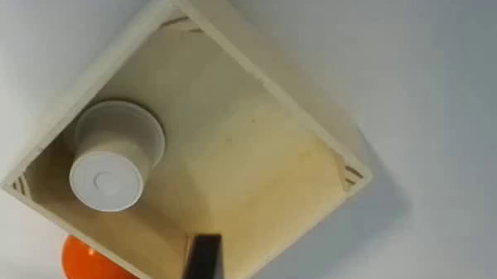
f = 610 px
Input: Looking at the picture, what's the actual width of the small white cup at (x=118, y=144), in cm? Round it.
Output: In reality, the small white cup at (x=118, y=144) is 4 cm wide.
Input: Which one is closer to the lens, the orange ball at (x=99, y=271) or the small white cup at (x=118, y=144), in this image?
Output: From the camera's viewpoint, the closer of the orange ball at (x=99, y=271) and the small white cup at (x=118, y=144) is the small white cup.
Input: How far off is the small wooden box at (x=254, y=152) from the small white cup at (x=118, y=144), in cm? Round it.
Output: Going straight from the small white cup at (x=118, y=144) to the small wooden box at (x=254, y=152) covers 9 cm.
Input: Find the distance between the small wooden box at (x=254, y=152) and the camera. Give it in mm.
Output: The small wooden box at (x=254, y=152) has a depth from the camera of 358 mm.
